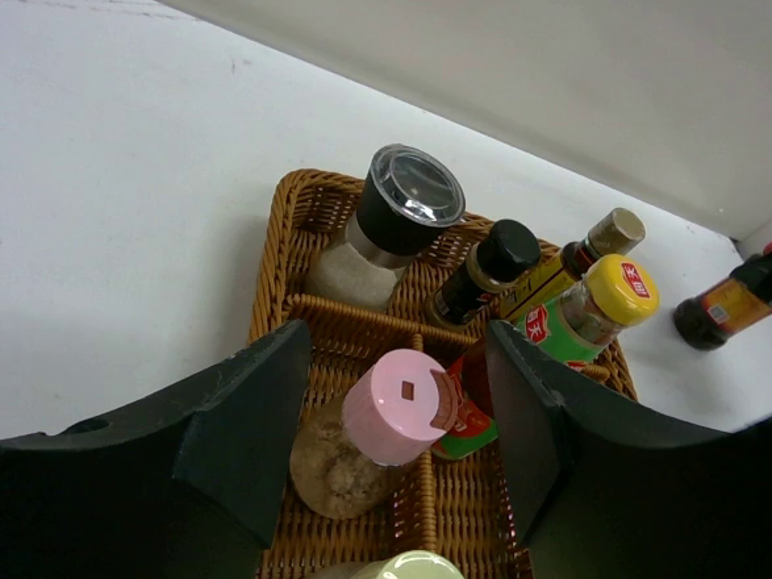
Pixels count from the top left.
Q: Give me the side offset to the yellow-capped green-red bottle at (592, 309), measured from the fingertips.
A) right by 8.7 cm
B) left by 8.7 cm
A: A) right by 8.7 cm
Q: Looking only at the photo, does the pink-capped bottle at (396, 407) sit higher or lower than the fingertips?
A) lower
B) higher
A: A) lower
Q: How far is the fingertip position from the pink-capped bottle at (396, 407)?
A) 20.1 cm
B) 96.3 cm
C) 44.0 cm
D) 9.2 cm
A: D) 9.2 cm
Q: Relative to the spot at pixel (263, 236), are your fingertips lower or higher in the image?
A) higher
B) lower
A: B) lower
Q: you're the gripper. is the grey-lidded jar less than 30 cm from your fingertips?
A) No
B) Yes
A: B) Yes
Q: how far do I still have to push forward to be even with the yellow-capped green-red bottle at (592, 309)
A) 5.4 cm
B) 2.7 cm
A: A) 5.4 cm
